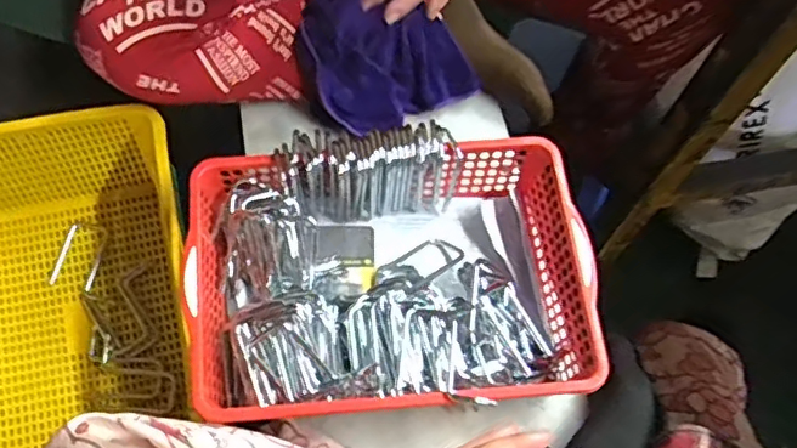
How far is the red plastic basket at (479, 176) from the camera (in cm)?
67.4
